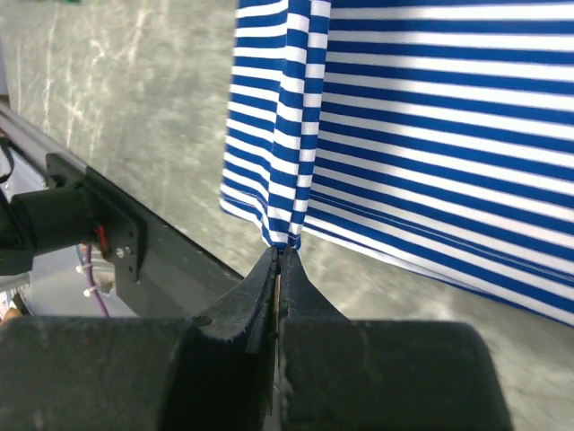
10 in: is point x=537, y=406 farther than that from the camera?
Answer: No
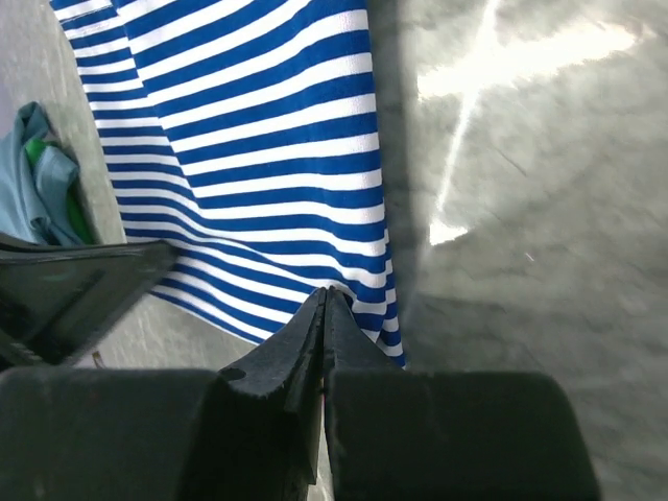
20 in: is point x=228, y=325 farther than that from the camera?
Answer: No
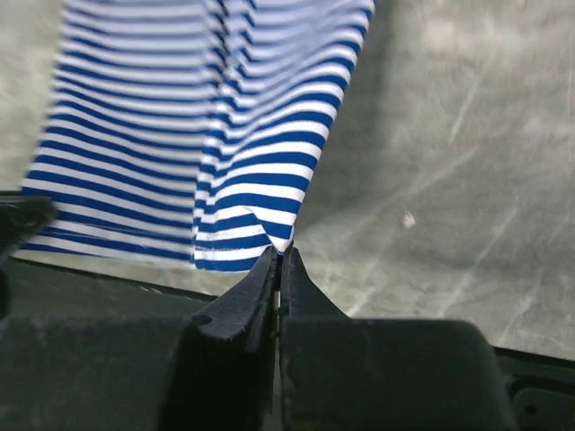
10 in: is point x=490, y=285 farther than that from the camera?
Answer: No
